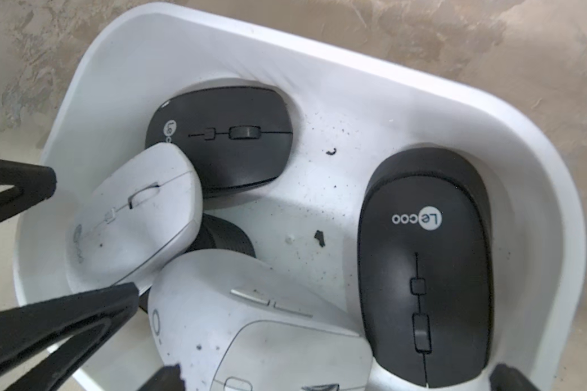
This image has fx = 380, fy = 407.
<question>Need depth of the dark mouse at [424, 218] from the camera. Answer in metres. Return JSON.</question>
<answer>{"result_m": 0.164}</answer>
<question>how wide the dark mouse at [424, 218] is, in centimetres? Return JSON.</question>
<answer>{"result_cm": 5.7}</answer>
